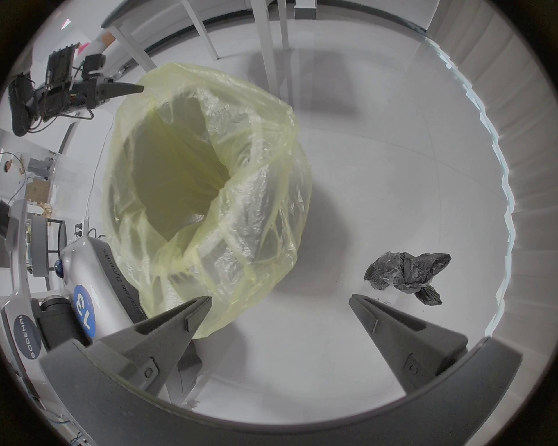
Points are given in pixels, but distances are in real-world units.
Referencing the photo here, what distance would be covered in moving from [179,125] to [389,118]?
0.542 metres

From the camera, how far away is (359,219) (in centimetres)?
32.4

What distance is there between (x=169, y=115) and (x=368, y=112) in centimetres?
49.7

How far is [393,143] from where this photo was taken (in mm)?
328

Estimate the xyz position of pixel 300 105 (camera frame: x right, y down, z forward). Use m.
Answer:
(0.066, -0.345, 0.368)

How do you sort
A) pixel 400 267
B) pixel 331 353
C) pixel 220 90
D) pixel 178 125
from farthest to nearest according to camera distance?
1. pixel 331 353
2. pixel 400 267
3. pixel 178 125
4. pixel 220 90

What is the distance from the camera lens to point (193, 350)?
29.0 cm

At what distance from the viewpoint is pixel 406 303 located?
0.951 ft

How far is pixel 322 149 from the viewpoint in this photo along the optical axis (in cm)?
34.8

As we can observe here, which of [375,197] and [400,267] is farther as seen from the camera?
[375,197]

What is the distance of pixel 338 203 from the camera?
1.092ft

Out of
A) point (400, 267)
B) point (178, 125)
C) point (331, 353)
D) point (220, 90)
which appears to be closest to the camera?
point (220, 90)

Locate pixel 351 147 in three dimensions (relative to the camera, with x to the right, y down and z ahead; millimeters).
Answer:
(189, -197, 341)

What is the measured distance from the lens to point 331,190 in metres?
0.337

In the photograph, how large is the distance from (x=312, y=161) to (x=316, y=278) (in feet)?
0.903

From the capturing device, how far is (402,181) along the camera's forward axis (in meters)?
0.318

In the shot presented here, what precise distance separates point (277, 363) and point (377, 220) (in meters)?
0.449

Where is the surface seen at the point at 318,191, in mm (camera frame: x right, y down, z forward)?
(93, -75, 340)

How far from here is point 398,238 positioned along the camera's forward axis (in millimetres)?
308

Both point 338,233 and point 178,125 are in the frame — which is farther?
point 338,233

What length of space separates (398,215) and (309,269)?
260mm

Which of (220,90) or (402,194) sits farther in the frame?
(402,194)

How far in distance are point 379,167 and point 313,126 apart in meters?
0.204
